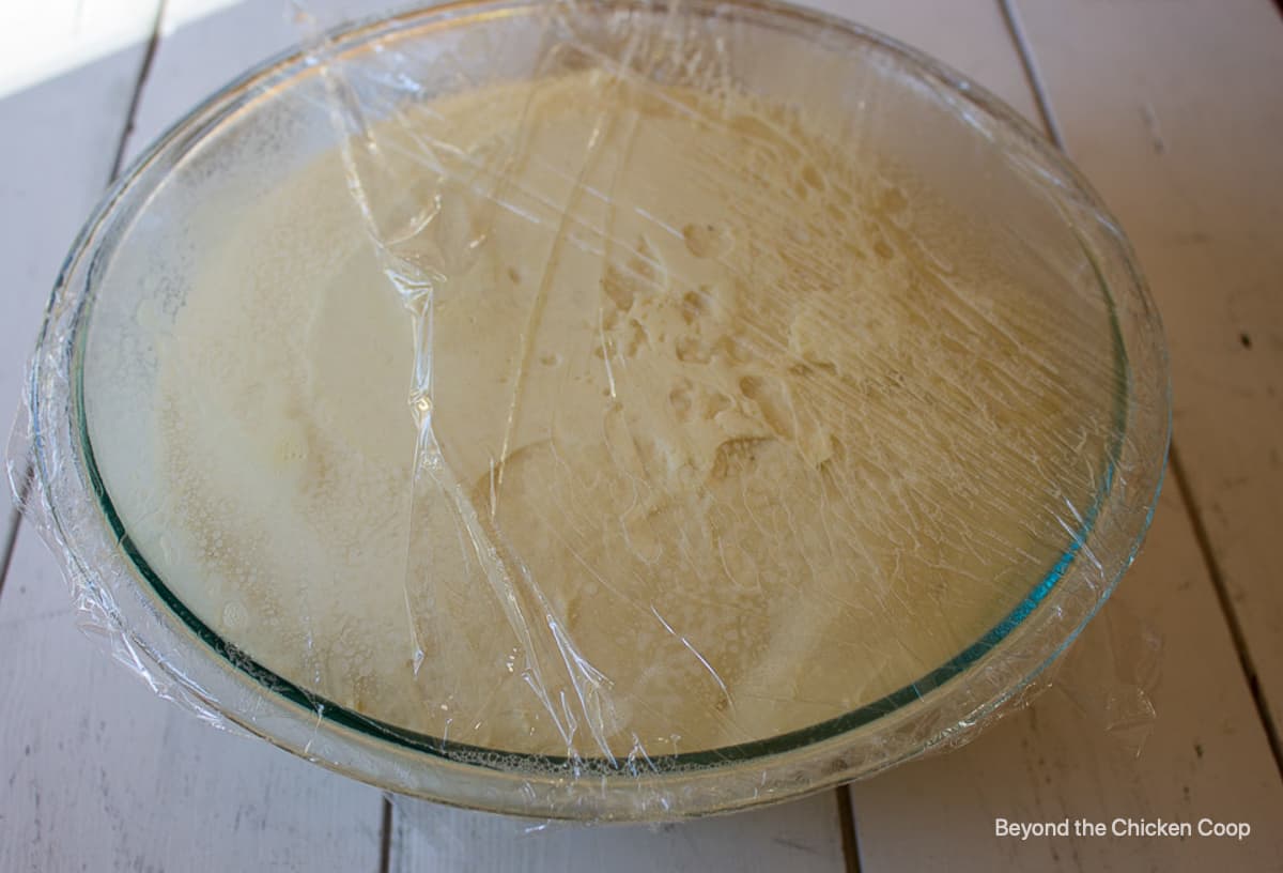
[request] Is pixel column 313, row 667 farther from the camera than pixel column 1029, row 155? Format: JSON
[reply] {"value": false}
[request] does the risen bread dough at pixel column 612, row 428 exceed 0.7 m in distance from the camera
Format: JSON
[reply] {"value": false}
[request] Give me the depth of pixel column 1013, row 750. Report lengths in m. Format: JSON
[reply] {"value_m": 0.320}
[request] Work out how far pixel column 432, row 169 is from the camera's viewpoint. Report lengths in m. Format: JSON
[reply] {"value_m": 0.348}
